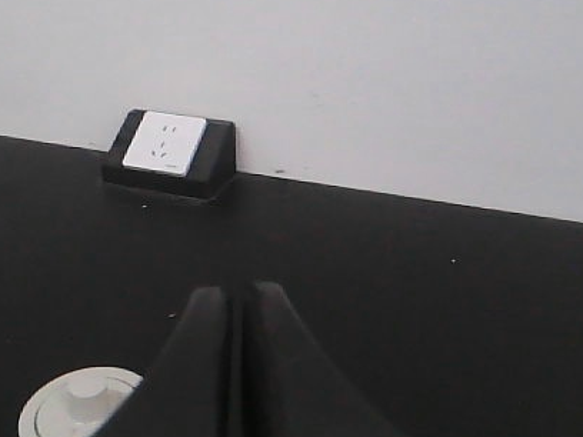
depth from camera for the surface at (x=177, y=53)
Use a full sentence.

The surface at (x=177, y=53) lies at roughly 84.9 cm from the camera.

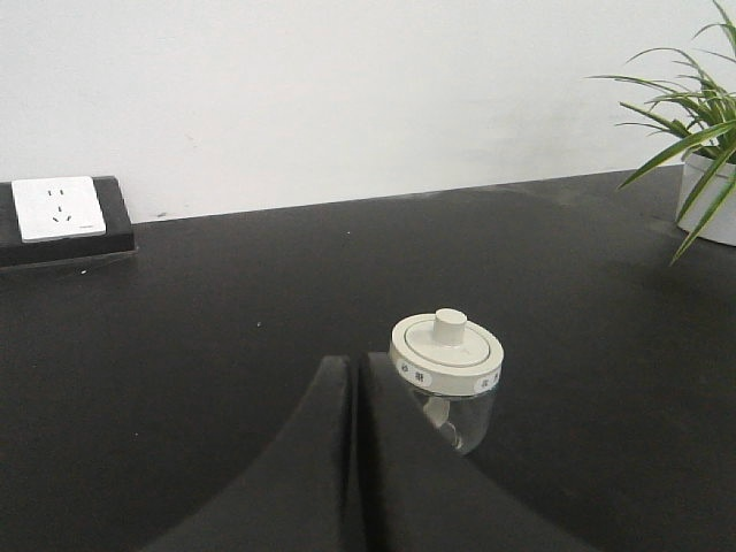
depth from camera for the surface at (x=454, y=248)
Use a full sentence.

The surface at (x=454, y=248) lies at roughly 79.1 cm from the camera.

